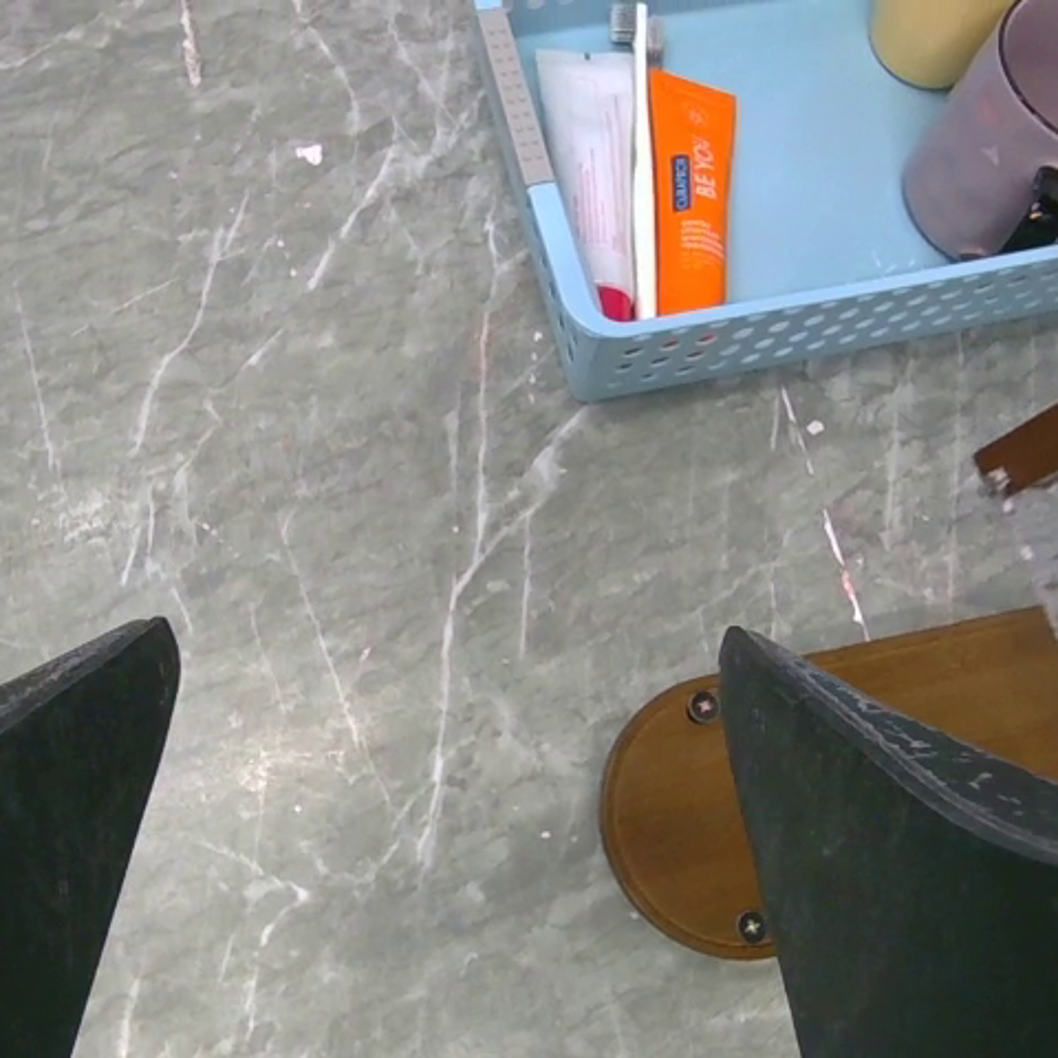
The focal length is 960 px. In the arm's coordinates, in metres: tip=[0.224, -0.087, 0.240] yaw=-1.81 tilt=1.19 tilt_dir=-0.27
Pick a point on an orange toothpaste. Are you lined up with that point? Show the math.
Orange toothpaste: pixel (695, 111)
Where the gripper would land, going straight down: (417, 756)
Offset right in the image ≈ 0.119 m
Offset up in the image ≈ 0.292 m
Image right, in the arm's axes = (cos(yaw), sin(yaw)) = (cos(-1.81), sin(-1.81)) = (-0.237, -0.972)
Image up, in the arm's axes = (-sin(yaw), cos(yaw)) = (0.972, -0.237)
Move = offset right × image right + offset up × image up = 0.119 × (-0.237, -0.972) + 0.292 × (0.972, -0.237) = (0.256, -0.185) m
New position = tip + move = (0.224, -0.087) + (0.256, -0.185) = (0.480, -0.272) m
Distance to move = √(0.256² + (-0.185)²) = 0.316 m
Lined up (within 0.02 m)? 0.316 ≥ 0.02, so no
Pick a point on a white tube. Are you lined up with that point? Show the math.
White tube: pixel (585, 82)
Where the gripper would land, going straight down: (417, 756)
Offset right in the image ≈ 0.067 m
Offset up in the image ≈ 0.306 m
Image right, in the arm's axes = (cos(yaw), sin(yaw)) = (cos(-1.81), sin(-1.81)) = (-0.237, -0.972)
Image up, in the arm's axes = (-sin(yaw), cos(yaw)) = (0.972, -0.237)
Move = offset right × image right + offset up × image up = 0.067 × (-0.237, -0.972) + 0.306 × (0.972, -0.237) = (0.282, -0.138) m
New position = tip + move = (0.224, -0.087) + (0.282, -0.138) = (0.506, -0.225) m
Distance to move = √(0.282² + (-0.138)²) = 0.314 m
Lined up (within 0.02 m)? 0.314 ≥ 0.02, so no
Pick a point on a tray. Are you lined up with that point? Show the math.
Tray: pixel (768, 54)
Where the gripper would land, going straight down: (417, 756)
Offset right in the image ≈ 0.161 m
Offset up in the image ≈ 0.339 m
Image right, in the arm's axes = (cos(yaw), sin(yaw)) = (cos(-1.81), sin(-1.81)) = (-0.237, -0.972)
Image up, in the arm's axes = (-sin(yaw), cos(yaw)) = (0.972, -0.237)
Move = offset right × image right + offset up × image up = 0.161 × (-0.237, -0.972) + 0.339 × (0.972, -0.237) = (0.291, -0.237) m
New position = tip + move = (0.224, -0.087) + (0.291, -0.237) = (0.515, -0.324) m
Distance to move = √(0.291² + (-0.237)²) = 0.375 m
Lined up (within 0.02 m)? 0.375 ≥ 0.02, so no
